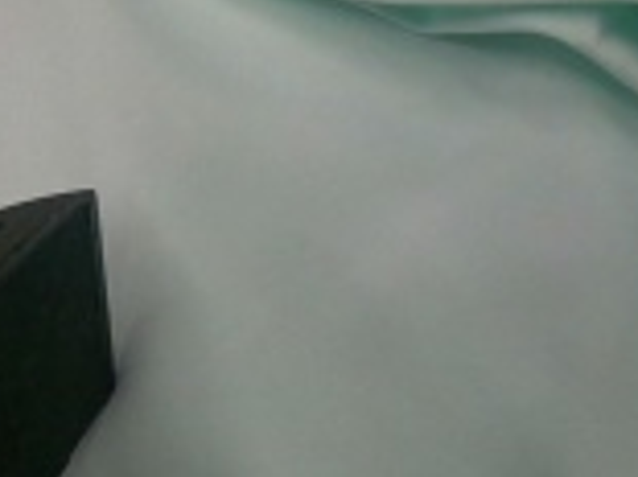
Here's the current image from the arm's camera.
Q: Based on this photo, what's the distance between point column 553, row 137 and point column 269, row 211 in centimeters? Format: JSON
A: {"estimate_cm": 3}
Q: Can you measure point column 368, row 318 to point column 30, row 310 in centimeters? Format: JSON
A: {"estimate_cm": 3}
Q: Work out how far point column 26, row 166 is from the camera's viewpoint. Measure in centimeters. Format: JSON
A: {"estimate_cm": 10}
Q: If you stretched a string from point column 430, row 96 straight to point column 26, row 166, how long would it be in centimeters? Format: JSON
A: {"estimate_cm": 4}
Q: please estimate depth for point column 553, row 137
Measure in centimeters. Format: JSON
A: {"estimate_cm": 9}
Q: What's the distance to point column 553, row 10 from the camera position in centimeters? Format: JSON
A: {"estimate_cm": 9}
